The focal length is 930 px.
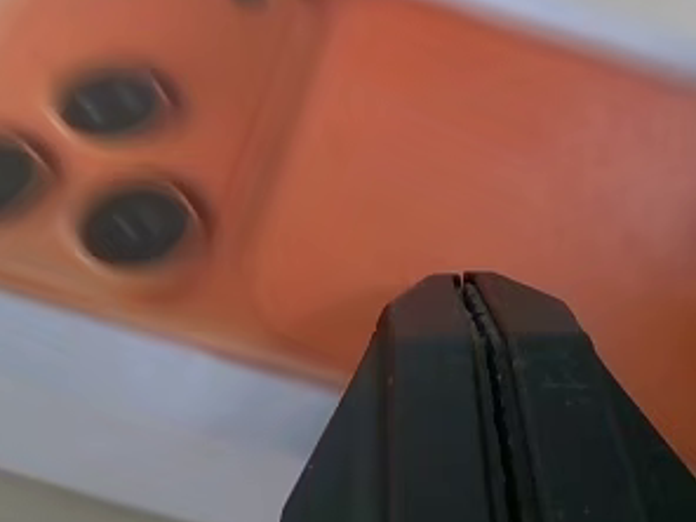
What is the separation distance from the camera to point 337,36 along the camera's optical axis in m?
0.124

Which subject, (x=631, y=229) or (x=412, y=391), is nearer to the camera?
(x=412, y=391)

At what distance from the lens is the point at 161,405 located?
0.093 metres

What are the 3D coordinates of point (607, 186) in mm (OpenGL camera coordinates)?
(34, 10, -121)

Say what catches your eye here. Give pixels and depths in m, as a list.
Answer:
- printed lenses [135,224]: 0.104 m

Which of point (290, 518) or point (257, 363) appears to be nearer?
point (290, 518)

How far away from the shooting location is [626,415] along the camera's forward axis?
6.9cm

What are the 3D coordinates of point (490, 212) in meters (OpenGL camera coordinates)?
(0.018, 0.006, -0.114)

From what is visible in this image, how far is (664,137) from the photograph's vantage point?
128mm

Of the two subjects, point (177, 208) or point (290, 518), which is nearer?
point (290, 518)

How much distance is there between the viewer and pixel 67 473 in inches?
4.13

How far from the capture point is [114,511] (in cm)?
10.8

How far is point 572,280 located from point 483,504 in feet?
0.172

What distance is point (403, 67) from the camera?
123 mm

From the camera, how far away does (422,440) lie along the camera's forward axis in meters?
0.066

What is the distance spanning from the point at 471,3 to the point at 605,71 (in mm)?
22

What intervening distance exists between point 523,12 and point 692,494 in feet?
0.283

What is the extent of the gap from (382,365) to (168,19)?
2.61 inches
